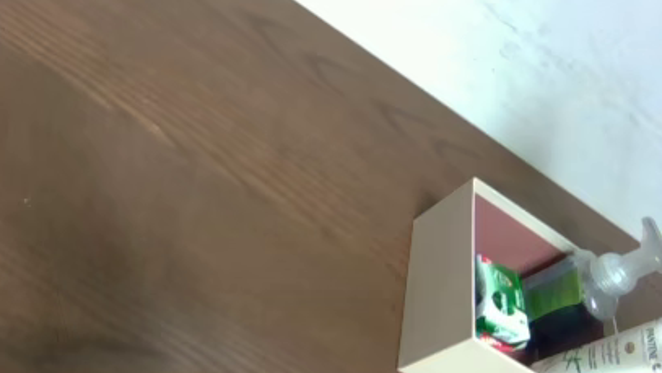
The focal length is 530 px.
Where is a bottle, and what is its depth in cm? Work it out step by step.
Pixel: (574, 290)
Edges: (576, 251), (610, 318)
Size in the image = √((610 − 576)² + (318 − 251)²) = 75 px
Physical size ≈ 7.1 cm
Distance from the camera = focal length × physical size ÷ size in the image = 530 × 7.1 ÷ 75 = 50.2 cm
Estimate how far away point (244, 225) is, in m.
0.475
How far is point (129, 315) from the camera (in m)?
0.381
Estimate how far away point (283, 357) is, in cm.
42.6
